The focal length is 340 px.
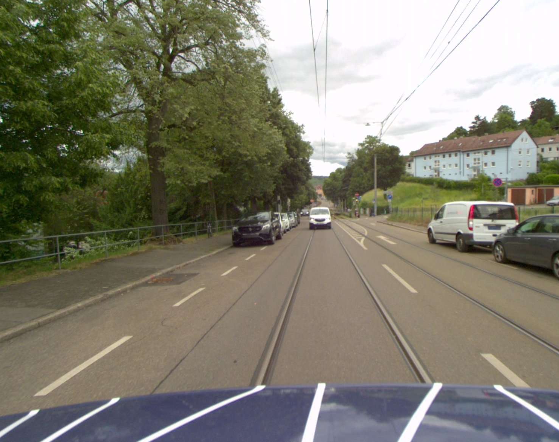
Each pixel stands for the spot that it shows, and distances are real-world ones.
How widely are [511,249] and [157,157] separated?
1421 cm

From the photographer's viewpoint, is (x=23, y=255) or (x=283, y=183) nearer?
(x=23, y=255)

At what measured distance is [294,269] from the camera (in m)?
9.77

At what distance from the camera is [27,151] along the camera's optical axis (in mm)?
8619

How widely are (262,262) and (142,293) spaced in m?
4.28

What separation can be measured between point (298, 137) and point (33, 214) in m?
38.9

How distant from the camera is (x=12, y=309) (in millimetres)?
6849

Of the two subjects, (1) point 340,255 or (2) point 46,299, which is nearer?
(2) point 46,299

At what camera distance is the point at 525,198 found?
4976cm

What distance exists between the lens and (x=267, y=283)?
8.21 m

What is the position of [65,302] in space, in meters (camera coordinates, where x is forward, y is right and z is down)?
(7.34, -4.07, 1.57)

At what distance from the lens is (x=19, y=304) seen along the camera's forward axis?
23.7 feet

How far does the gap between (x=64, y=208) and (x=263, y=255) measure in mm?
6435

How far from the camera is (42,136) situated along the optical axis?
8993mm

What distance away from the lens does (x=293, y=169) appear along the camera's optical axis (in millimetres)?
43370

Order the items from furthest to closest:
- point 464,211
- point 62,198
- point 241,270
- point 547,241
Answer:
point 464,211
point 241,270
point 62,198
point 547,241

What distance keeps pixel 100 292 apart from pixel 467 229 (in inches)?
427

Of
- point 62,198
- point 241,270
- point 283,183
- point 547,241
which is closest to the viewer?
point 547,241

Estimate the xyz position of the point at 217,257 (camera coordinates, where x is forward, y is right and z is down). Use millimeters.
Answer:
(14082, -2304, 1442)

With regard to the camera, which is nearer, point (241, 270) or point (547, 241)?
point (547, 241)

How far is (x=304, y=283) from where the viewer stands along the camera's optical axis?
7.81 m

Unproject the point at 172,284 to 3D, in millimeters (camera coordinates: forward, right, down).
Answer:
(9191, -2602, 1586)

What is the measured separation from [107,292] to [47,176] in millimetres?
2898
